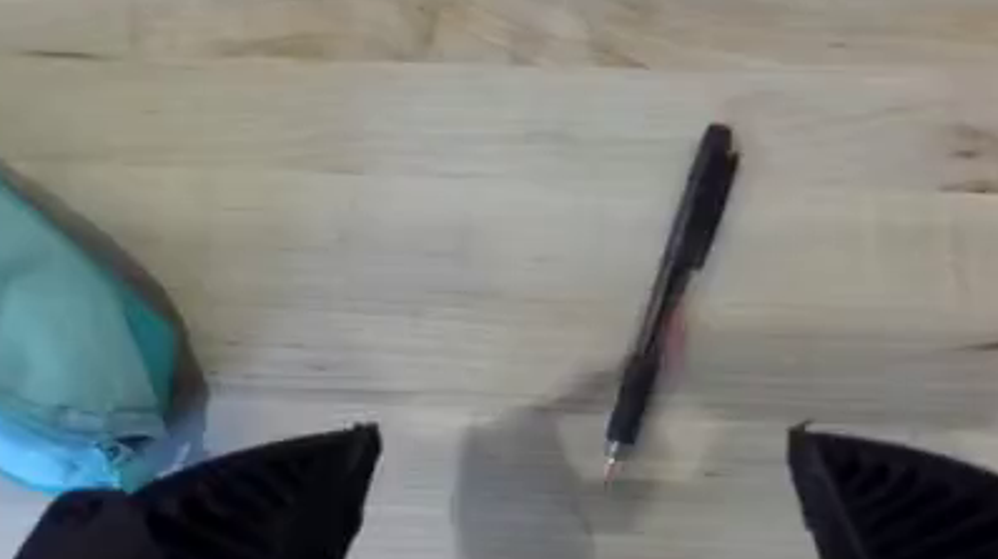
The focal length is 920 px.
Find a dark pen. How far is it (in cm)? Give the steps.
Location: (710, 171)
Endpoints: (610, 479), (727, 129)
Apparent span = √((727 − 610)² + (479 − 129)²) = 369 px
Physical span ≈ 14.2 cm
Distance from the camera = focal length × physical span / apparent span = 920 × 14.2 / 369 = 35.4 cm
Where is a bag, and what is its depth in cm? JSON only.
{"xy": [8, 344], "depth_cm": 29.6}
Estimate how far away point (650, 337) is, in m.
0.35
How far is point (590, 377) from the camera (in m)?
0.36
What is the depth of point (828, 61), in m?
0.36
